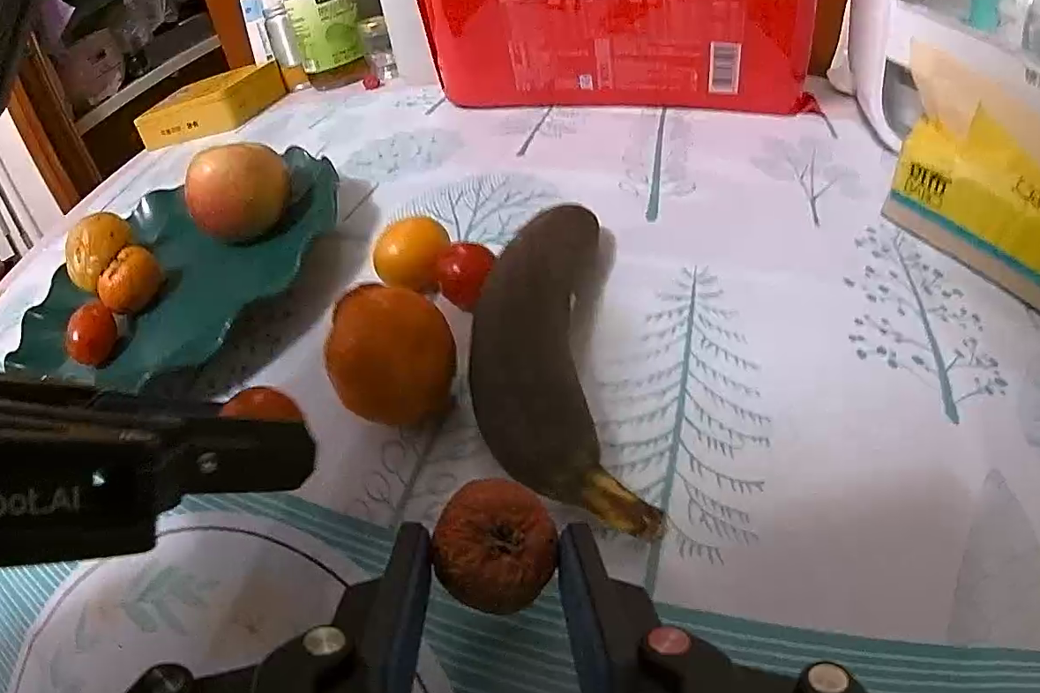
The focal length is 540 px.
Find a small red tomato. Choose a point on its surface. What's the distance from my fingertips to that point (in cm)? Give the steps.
Where the fingertips would meet: pixel (498, 546), depth ≈ 12.9 cm
Small red tomato: pixel (464, 266), depth ≈ 21.3 cm
Forward = object depth − fingertip depth = 21.3 − 12.9 = 8.4 cm
Right of the fingertips ≈ -1.3 cm
Down from the fingertips ≈ -8.9 cm
Total distance = √(forward² + right² + down²) = √(8.4² + (-1.3)² + (-8.9)²) = 12.3 cm
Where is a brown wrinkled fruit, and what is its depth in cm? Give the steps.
Pixel: (493, 537)
Opposite edges: (494, 479), (494, 613)
Apparent span = 613 − 479 = 134 px
Physical span ≈ 3.1 cm
Depth = focal length × physical span / apparent span = 540 × 3.1 / 134 = 12.5 cm
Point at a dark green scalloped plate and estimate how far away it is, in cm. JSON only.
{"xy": [214, 278], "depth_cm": 27.0}
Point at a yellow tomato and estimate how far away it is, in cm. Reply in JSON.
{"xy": [405, 250], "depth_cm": 22.2}
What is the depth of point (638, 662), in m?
0.07
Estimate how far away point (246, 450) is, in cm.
12.0
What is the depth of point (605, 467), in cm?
17.1
